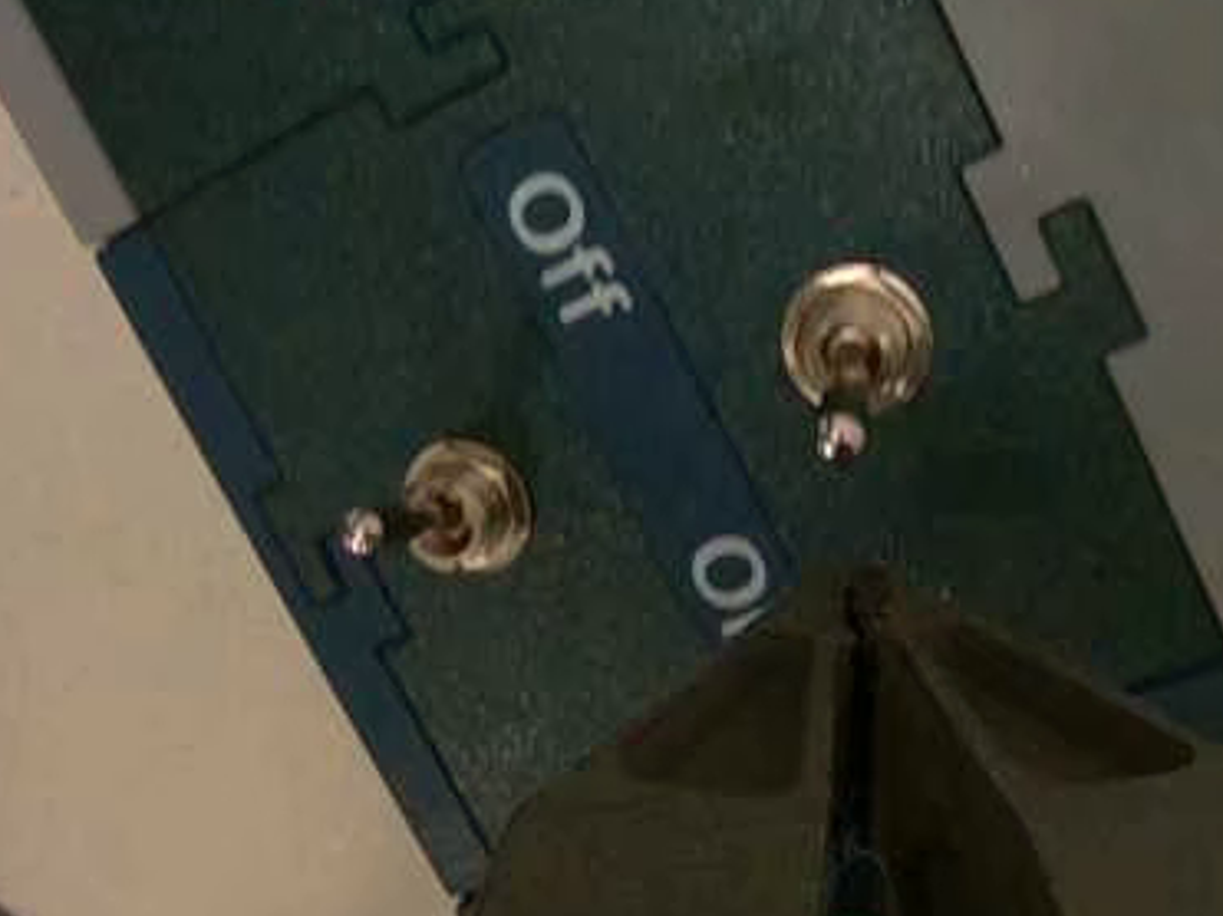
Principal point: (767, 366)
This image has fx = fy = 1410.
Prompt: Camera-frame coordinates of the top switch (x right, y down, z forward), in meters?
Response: (0.009, -0.002, 0.156)

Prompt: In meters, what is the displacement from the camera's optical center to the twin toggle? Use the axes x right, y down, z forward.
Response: (-0.038, 0.018, 0.168)

